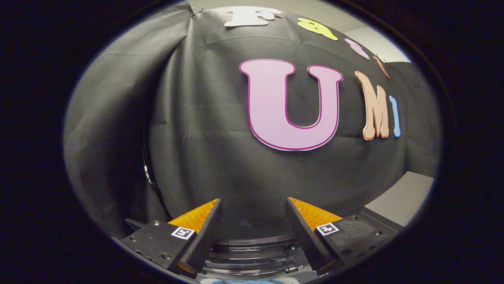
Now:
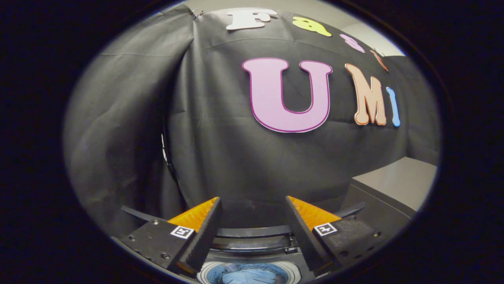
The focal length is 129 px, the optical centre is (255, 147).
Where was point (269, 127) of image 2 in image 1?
[268, 144]
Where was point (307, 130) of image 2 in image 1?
[312, 148]
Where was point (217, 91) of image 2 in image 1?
[207, 98]
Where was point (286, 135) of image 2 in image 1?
[288, 153]
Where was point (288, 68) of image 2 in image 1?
[294, 73]
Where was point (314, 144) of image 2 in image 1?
[318, 163]
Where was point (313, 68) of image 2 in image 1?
[322, 74]
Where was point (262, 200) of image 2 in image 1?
[258, 221]
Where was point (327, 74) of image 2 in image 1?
[337, 82]
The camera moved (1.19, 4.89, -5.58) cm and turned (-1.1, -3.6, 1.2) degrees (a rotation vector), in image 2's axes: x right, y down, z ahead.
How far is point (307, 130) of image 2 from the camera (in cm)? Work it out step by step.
In image 1: (312, 148)
Lens distortion: small
Without the rotation = (312, 148) rotated by (1.1, 3.6, -1.2) degrees = (322, 144)
Disparity in x = 322 - 307 = 15 px
Pixels from centre = 322 - 255 = 67 px
Depth = (focal length * move right - pixels from centre * move ahead) / disparity = (129 * 1.19 - 67 * (-5.58)) / 15 = (153.51 - (-373.86)) / 15 = 527.37 / 15 = 35.2 cm
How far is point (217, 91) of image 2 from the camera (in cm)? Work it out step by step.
In image 1: (207, 98)
Lens distortion: too large to triangulate
Depth by eye ~ 33.3 cm
